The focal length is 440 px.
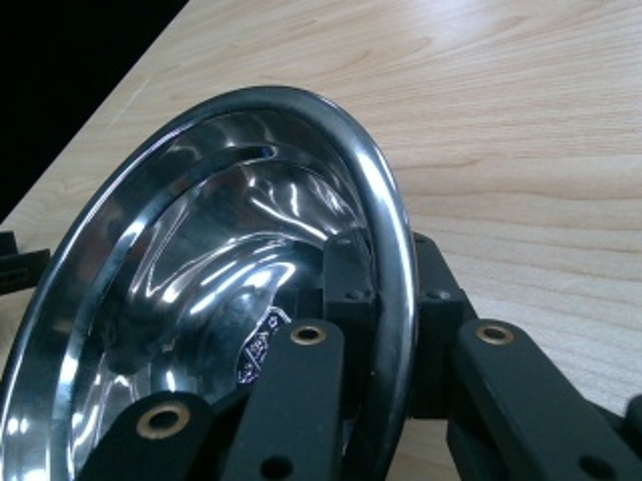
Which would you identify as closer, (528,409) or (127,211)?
(528,409)

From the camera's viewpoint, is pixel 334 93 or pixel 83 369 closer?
pixel 83 369

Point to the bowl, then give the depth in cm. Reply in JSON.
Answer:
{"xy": [217, 291], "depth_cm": 18.1}

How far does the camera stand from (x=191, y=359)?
175mm

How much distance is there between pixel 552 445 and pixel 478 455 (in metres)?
0.02

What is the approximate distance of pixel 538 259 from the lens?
139mm

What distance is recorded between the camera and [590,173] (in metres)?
0.15

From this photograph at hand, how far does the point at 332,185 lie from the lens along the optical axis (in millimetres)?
150

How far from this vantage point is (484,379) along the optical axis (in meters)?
0.06

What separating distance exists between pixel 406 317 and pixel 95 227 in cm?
15.2

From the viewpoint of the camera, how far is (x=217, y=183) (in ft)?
0.60

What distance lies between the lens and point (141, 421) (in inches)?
2.28

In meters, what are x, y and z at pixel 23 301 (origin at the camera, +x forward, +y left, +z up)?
(0.331, 0.221, -0.046)

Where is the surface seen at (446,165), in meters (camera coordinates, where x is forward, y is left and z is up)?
(0.182, -0.053, 0.032)

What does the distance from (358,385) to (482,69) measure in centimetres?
18.0

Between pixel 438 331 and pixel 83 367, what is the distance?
155 mm

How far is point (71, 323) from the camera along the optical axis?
17.9cm

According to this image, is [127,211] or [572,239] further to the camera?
[127,211]
